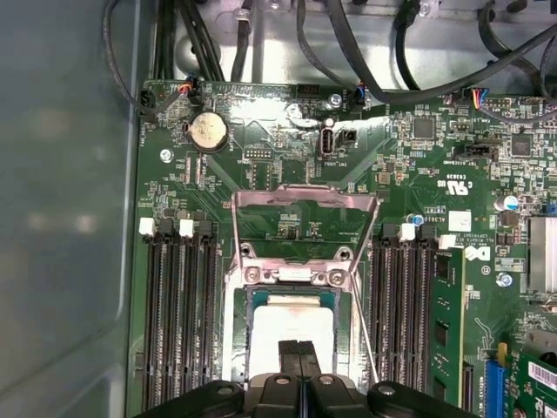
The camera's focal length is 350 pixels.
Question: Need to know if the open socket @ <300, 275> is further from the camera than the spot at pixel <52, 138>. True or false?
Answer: True.

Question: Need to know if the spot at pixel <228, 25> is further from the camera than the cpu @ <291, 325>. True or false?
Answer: True.

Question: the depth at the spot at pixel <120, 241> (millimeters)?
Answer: 183 mm.

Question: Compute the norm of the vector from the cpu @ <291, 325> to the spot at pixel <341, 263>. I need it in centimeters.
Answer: 4.3 cm.

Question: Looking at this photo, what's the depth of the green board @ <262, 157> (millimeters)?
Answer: 196 mm.

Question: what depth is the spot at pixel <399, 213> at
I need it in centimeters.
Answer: 19.6 cm.

